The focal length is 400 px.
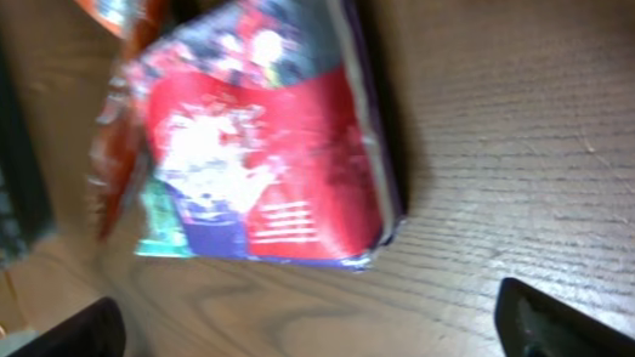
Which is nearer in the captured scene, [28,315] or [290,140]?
[290,140]

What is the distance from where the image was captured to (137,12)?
0.734ft

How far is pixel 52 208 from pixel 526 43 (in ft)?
1.892

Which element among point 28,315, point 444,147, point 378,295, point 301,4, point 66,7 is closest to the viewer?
point 301,4

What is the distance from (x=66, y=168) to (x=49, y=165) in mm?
53

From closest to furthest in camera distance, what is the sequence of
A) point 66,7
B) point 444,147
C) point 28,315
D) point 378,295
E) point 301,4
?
point 301,4 < point 444,147 < point 378,295 < point 66,7 < point 28,315

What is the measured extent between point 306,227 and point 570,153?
4.14 inches

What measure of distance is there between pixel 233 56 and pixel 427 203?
0.368 ft

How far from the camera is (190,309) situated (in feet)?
1.188

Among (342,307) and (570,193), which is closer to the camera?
(570,193)

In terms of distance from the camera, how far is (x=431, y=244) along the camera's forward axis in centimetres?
19.7

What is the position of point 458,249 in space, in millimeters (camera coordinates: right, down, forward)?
(66, 34, 189)

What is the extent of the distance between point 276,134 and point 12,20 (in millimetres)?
463

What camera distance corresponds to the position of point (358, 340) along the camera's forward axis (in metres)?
0.244

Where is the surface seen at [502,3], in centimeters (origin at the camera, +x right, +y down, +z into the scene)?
(7.0, -6.7, 15.2)

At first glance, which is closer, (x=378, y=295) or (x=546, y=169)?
(x=546, y=169)

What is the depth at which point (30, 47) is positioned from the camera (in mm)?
422

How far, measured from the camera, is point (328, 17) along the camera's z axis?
6.23 inches

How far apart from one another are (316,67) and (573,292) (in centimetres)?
13.9

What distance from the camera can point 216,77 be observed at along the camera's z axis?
171mm

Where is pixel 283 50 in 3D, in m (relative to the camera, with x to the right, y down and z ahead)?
(-0.013, -0.049, 0.150)

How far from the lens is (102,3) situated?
0.826ft

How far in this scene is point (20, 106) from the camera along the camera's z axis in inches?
18.99
